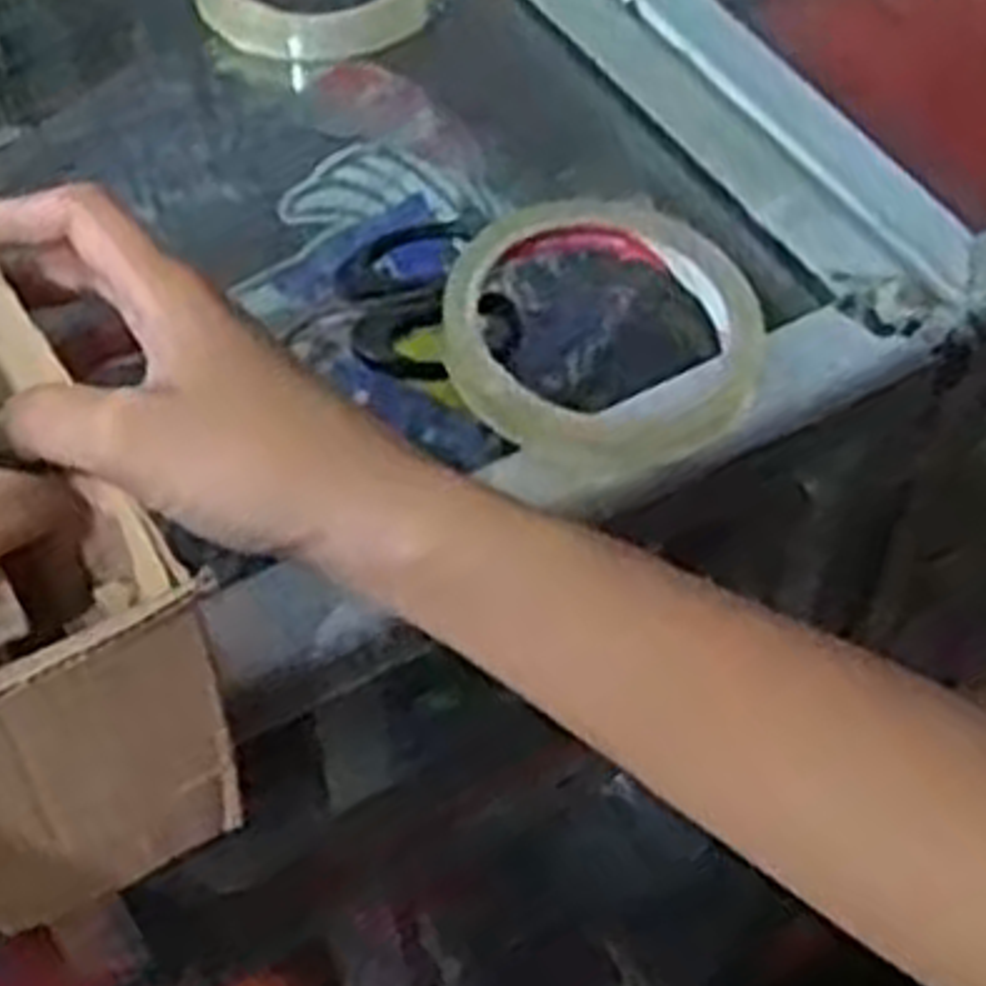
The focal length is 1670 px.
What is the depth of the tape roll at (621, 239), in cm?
49.8
